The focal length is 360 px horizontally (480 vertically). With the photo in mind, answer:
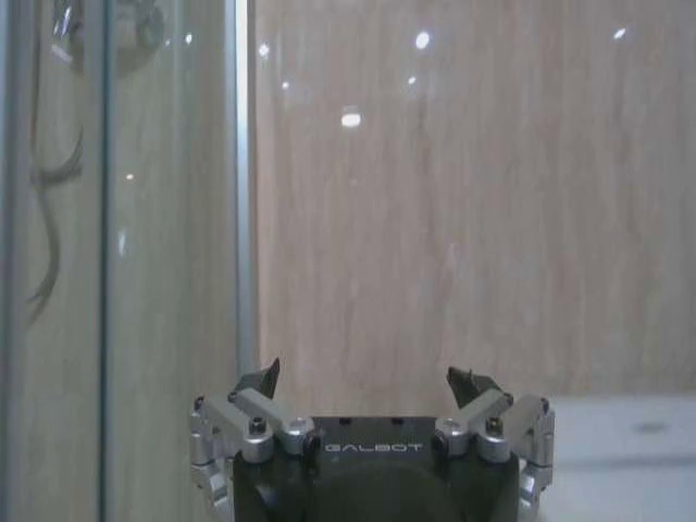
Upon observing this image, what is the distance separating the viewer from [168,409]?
2.272 ft

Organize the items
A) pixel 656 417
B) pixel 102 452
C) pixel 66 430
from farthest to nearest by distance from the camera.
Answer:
1. pixel 66 430
2. pixel 656 417
3. pixel 102 452

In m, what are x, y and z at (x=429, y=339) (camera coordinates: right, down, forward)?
(0.149, 0.106, 0.692)

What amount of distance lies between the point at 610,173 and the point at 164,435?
0.972 m

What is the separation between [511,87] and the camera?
718 mm

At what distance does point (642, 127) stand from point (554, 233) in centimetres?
24.3

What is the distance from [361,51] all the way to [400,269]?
14.30 inches

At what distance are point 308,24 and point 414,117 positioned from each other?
0.285 meters

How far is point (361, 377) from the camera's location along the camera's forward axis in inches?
27.27

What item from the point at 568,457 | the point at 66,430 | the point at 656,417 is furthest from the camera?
the point at 66,430

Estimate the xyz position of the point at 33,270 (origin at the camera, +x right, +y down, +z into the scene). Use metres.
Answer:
(-0.654, 0.003, 0.700)

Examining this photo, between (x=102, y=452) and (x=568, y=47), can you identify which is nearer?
(x=102, y=452)

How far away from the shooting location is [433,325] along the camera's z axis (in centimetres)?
69.3

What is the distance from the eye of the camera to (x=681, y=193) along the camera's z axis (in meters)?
0.681

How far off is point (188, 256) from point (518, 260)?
66.4 centimetres

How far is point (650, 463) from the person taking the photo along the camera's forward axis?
0.389 meters

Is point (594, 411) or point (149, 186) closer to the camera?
point (594, 411)

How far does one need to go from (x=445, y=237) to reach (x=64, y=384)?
2.606ft

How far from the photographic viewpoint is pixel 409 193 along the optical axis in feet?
2.344

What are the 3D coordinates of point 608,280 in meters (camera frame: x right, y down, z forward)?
(0.500, 0.017, 0.679)

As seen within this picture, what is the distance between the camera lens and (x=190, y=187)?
0.714 m

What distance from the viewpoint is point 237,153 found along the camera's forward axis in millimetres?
701

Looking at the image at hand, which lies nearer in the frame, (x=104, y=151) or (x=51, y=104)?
(x=104, y=151)
